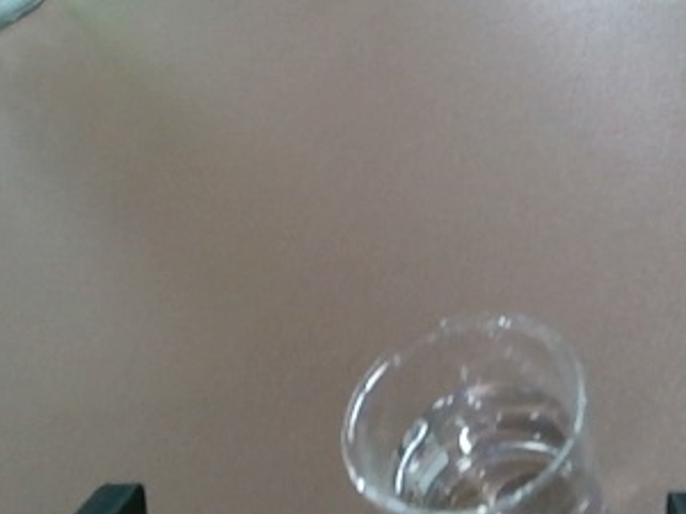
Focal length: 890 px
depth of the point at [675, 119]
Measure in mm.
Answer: 305
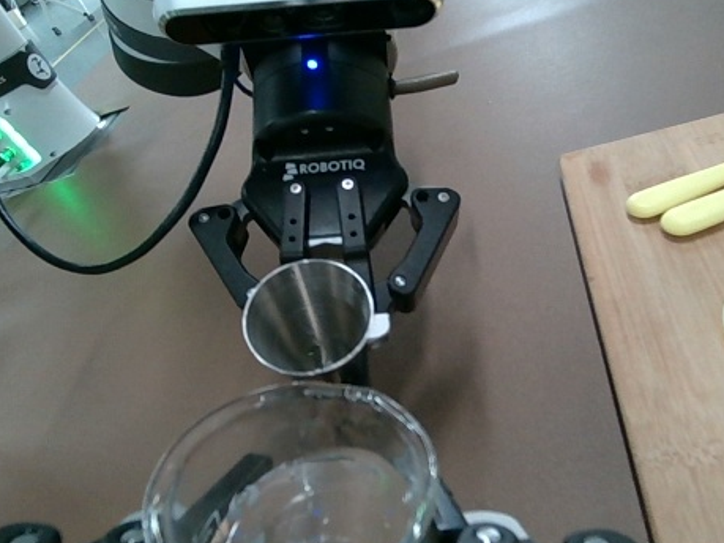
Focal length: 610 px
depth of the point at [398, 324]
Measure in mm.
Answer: 389
